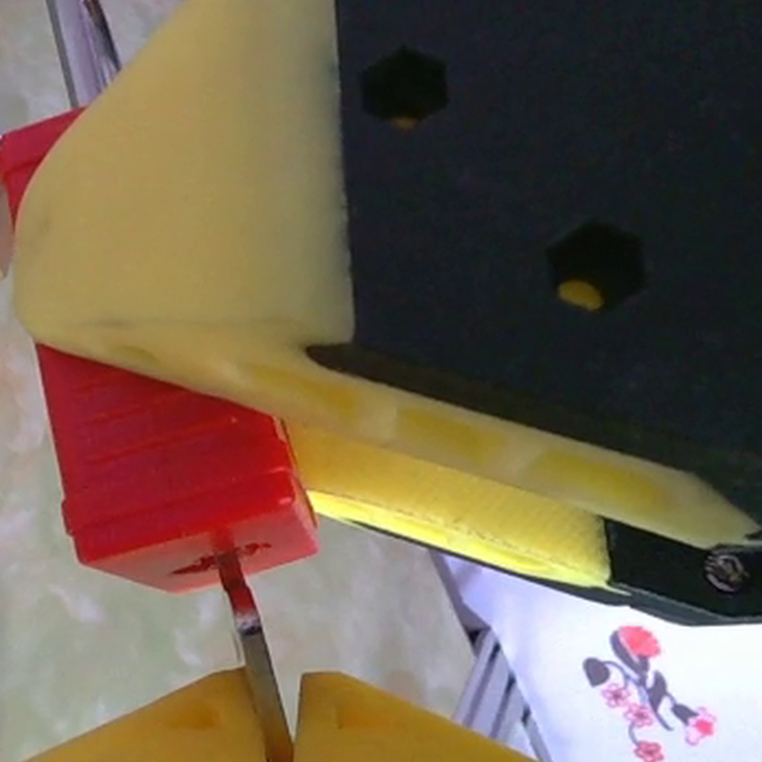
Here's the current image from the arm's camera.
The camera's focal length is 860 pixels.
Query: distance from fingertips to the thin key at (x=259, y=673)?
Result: The thin key at (x=259, y=673) is 1.6 cm away.
